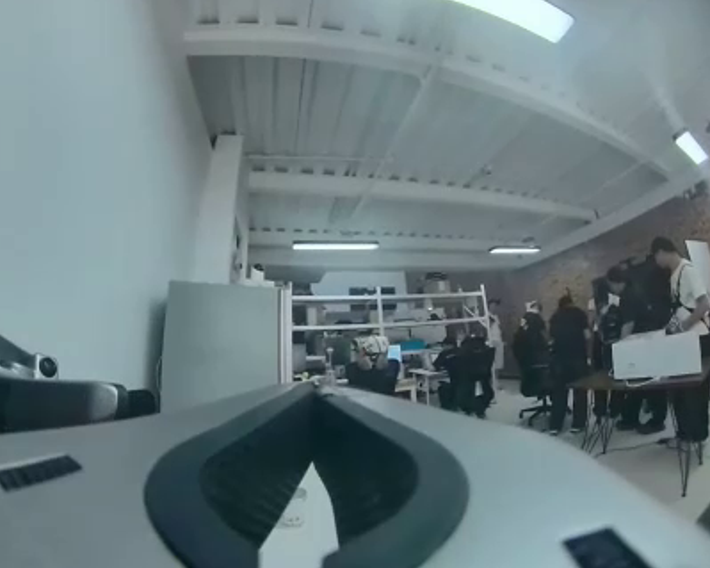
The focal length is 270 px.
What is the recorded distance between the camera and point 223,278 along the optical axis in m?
1.660

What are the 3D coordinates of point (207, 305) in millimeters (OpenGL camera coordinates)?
(-629, -105, -1046)

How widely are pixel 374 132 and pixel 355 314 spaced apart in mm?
2953

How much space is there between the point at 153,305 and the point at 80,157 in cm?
75.1

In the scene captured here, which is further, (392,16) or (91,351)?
(392,16)

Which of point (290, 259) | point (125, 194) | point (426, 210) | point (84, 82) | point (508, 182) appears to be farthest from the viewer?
point (290, 259)

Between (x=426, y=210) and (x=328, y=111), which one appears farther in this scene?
(x=426, y=210)

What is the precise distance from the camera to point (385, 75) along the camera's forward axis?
1561 millimetres

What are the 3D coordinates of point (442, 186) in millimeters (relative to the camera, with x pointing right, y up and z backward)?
(1066, 1141, -3043)

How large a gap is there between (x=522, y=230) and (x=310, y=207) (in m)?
3.729

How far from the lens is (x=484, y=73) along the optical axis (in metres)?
1.426

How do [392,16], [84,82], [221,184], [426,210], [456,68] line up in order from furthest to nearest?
1. [426,210]
2. [221,184]
3. [456,68]
4. [392,16]
5. [84,82]

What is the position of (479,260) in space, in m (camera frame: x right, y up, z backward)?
(2.324, 0.391, -4.861)

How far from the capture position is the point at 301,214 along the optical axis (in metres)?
3.514

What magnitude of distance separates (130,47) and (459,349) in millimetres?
3648

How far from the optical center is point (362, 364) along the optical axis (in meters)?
2.461

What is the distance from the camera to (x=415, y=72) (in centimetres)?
134.8

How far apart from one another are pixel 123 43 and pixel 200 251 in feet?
4.382

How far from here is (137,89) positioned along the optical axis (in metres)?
0.679

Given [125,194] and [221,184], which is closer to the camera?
[125,194]

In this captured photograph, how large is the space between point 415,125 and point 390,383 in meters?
2.370

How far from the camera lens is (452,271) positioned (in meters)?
4.913

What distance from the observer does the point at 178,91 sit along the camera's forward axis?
103.9 centimetres
